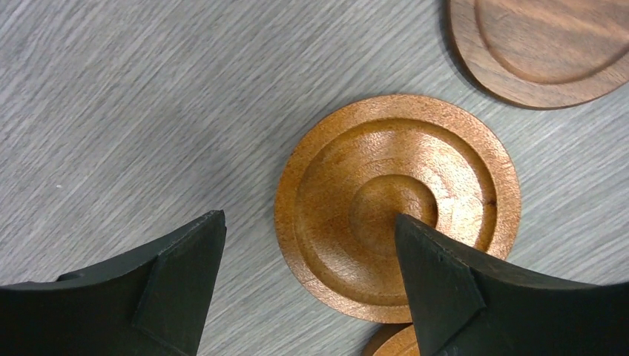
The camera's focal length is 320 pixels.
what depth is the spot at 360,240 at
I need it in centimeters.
15.5 cm
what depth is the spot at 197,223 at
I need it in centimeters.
12.3 cm
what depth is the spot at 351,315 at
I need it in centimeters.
16.1 cm
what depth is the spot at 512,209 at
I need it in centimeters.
14.1 cm
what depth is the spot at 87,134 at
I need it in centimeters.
15.5 cm
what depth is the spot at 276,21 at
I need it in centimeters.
13.7 cm
